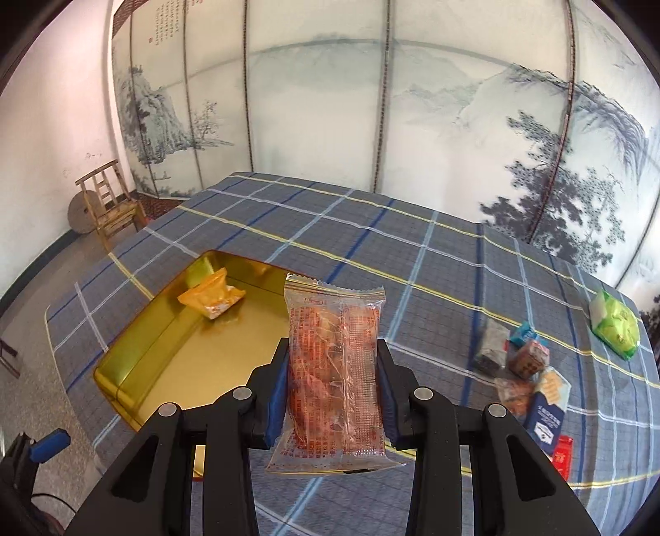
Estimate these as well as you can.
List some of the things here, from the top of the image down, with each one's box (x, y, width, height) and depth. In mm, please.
1. gold metal tray: [94, 251, 194, 180]; 257 mm
2. orange snack packet: [178, 267, 68, 53]; 285 mm
3. small blue box: [509, 321, 38, 27]; 263 mm
4. brown snack box: [509, 339, 40, 41]; 211 mm

